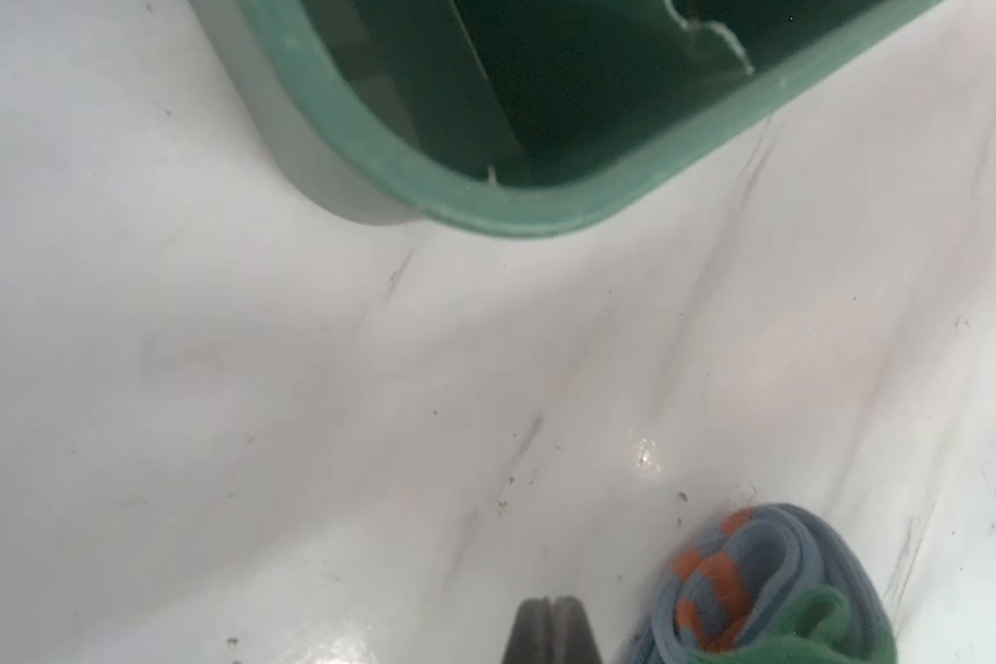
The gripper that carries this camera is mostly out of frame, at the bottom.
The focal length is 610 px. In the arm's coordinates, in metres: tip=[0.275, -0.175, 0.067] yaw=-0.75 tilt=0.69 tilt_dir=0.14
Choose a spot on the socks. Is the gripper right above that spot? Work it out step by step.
Socks: pixel (788, 637)
Where the gripper would land: (431, 527)
Gap right in the picture ≈ 0.080 m
Gap up in the picture ≈ -0.026 m
Picture right, in the arm's axes = (cos(yaw), sin(yaw)) = (cos(-0.75), sin(-0.75)) = (0.732, -0.682)
Picture up, in the arm's axes = (-sin(yaw), cos(yaw)) = (0.682, 0.732)
Move = gap right * picture right + gap up * picture up = 0.080 * (0.732, -0.682) + (-0.026) * (0.682, 0.732) = (0.041, -0.074) m
New position = tip + move = (0.275, -0.175) + (0.041, -0.074) = (0.316, -0.249) m
Length of the move = sqrt(0.041^2 + (-0.074)^2) = 0.085 m
Lined up (within 0.02 m)? 0.085 >= 0.02, so no
